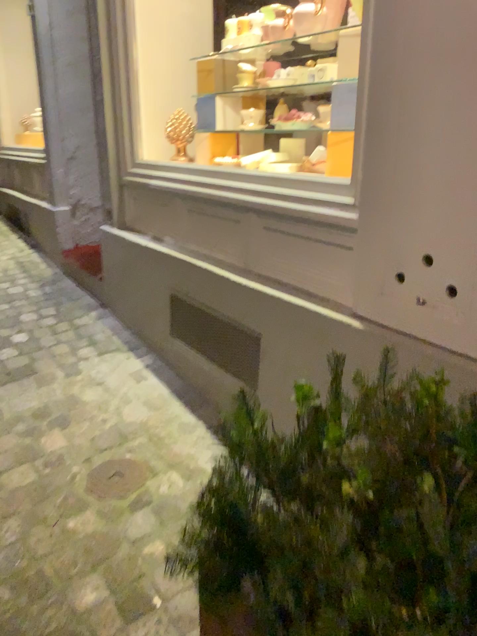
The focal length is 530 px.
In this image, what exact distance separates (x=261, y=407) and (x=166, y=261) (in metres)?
0.77

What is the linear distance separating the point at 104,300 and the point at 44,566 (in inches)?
66.1

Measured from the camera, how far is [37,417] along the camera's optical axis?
6.74 feet

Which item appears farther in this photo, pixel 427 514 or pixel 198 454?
pixel 198 454

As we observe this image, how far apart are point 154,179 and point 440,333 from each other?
4.96ft

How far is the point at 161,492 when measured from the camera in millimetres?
1688

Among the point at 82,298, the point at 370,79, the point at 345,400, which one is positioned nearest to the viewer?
the point at 345,400

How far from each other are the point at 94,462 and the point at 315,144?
1.36 m

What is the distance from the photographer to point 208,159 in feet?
7.92

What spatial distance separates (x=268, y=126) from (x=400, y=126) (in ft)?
3.77

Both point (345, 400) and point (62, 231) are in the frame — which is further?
point (62, 231)

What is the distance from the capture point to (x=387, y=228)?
1303 mm

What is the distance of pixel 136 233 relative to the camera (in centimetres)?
260

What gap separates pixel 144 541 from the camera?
4.95 ft

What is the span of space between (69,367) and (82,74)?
77.0 inches

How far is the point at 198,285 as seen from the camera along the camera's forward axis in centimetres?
205

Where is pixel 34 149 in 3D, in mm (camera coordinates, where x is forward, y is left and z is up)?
(4035, 1548, 1236)

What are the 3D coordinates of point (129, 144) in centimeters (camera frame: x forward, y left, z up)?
(253, 52, 80)

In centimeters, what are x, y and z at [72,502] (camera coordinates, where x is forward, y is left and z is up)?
(165, 52, -60)

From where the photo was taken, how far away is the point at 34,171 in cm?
406

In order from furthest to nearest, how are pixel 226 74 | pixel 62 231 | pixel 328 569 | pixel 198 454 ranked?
pixel 62 231 > pixel 226 74 > pixel 198 454 > pixel 328 569

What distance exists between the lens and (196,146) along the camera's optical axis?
96.0 inches

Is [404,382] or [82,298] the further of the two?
[82,298]
